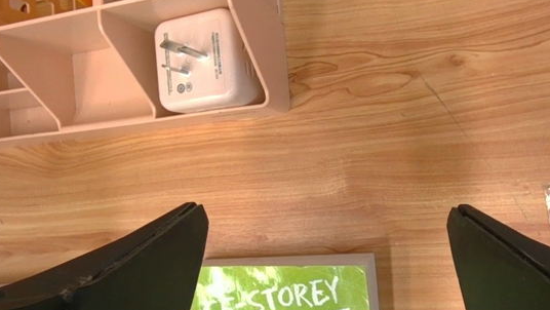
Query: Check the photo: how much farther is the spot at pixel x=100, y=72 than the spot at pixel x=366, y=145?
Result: 1.8 inches
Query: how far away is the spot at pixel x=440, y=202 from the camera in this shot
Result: 11.1 inches
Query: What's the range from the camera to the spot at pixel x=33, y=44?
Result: 12.5 inches
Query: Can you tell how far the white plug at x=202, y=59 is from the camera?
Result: 10.7 inches
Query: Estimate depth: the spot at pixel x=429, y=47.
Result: 11.2 inches
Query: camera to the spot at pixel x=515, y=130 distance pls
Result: 10.4 inches
